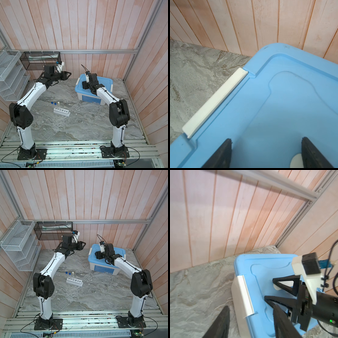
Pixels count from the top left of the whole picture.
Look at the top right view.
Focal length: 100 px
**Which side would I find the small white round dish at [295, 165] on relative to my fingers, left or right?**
right

